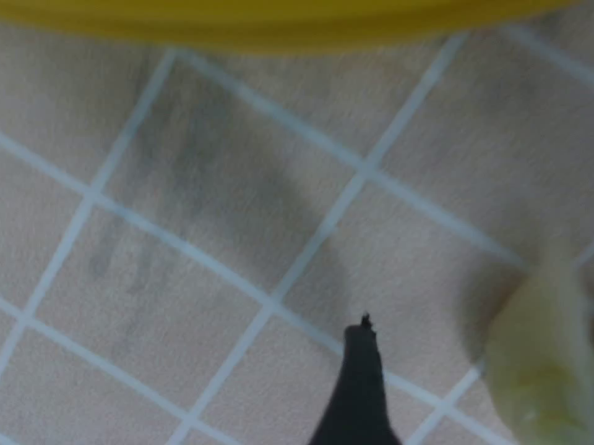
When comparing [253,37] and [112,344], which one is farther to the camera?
[112,344]

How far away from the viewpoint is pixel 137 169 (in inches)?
5.02

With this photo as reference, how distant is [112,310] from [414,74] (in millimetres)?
89

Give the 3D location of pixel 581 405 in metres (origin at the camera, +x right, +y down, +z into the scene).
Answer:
(0.055, 0.035, 0.109)

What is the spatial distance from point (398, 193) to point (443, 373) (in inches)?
1.73

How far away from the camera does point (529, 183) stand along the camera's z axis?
4.71 inches

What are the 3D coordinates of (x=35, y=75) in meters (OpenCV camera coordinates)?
(-0.058, -0.033, 0.125)

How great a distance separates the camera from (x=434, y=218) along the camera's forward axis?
12.3 cm

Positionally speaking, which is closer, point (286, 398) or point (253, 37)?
point (253, 37)

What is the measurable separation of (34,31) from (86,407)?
92 millimetres

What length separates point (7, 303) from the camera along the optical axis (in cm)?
13.9

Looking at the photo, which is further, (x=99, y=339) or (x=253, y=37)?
(x=99, y=339)

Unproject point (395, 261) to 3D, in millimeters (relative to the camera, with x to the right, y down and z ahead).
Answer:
(22, 9, 126)

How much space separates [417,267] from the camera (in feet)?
0.413

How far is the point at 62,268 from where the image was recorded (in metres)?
0.135

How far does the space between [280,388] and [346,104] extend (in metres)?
0.069

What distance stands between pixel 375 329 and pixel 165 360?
0.171ft

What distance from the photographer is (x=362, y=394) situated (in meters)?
0.087

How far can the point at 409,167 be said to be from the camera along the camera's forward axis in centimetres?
12.1

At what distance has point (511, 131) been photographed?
0.387ft
